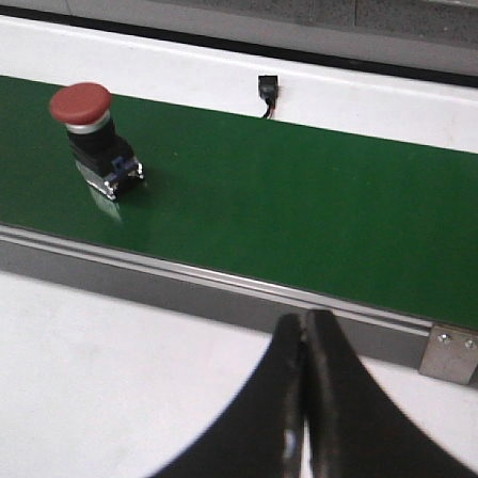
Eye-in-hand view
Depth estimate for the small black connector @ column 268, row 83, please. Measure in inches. 21.7 inches.
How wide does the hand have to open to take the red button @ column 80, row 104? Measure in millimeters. 37 millimeters.
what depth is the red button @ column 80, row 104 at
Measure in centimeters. 33.8 centimeters.
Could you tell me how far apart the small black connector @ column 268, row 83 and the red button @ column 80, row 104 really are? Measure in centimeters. 24.7 centimeters.
